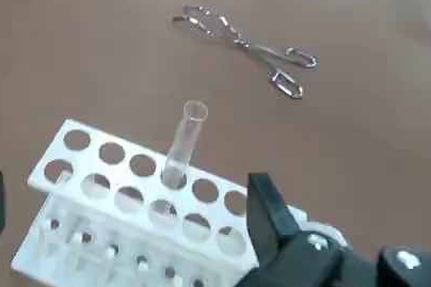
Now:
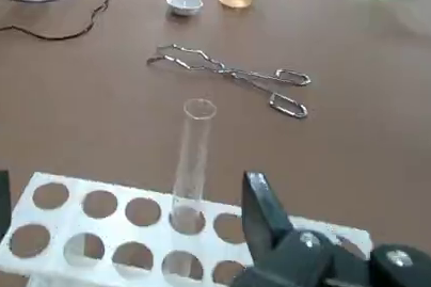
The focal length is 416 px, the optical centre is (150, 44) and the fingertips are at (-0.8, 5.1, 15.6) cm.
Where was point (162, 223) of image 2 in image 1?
[155, 177]
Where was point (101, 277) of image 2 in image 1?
[103, 207]
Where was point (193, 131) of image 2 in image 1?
[187, 127]
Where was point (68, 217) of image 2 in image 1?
[88, 159]
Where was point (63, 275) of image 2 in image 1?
[76, 200]
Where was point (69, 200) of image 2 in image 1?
[90, 146]
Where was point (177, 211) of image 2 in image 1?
[167, 170]
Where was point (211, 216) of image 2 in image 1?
[192, 178]
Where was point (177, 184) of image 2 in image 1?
[172, 150]
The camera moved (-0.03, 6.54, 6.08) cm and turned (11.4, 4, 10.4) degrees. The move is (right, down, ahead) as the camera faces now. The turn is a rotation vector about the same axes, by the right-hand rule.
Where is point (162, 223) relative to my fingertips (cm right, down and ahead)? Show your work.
Same point in image 1: (155, 177)
Lens distortion: small
With the camera's turn undone = (155, 177) rotated by (-11.4, -4, -10.4) degrees = (159, 275)
Disparity in y = 275 - 223 = 52 px
Pixels from centre = 275 - 44 = 231 px
Depth = (focal length * move down - pixels from centre * move ahead) / disparity = (416 * 6.54 - 231 * 6.08) / 52 = (2720.64 - 1404.48) / 52 = 1316.16 / 52 = 25.3 cm
Right of the camera = (x - centre x) * depth / focal length = (162 - 150) * 25.3 / 416 = 0.7 cm
Down from the camera = (y - centre y) * depth / focal length = (223 - 44) * 25.3 / 416 = 10.9 cm
Offset = (right, down, depth) - fingertips = (0.7, 10.9, 25.3) - (-0.8, 5.1, 15.6) = (1.5, 5.8, 9.7) cm
If I closed now, would that point be between the fingertips? no
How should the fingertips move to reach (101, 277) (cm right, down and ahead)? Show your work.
Same point in image 1: (103, 207)
Lens distortion: small
With the camera's turn undone = (103, 207) rotated by (-11.4, -4, -10.4) degrees = (109, 323)
Disparity in y = 323 - 277 = 46 px
Pixels from centre = 323 - 44 = 279 px
Depth = (focal length * move down - pixels from centre * move ahead) / disparity = (416 * 6.54 - 279 * 6.08) / 46 = (2720.64 - 1696.32) / 46 = 1024.32 / 46 = 22.3 cm
Right of the camera: about -2.6 cm
Down from the camera: about 12.7 cm
Offset = (right, down, depth) - fingertips = (-2.6, 12.7, 22.3) - (-0.8, 5.1, 15.6) = (-1.8, 7.6, 6.7) cm
If I closed now, would that point be between the fingertips? no
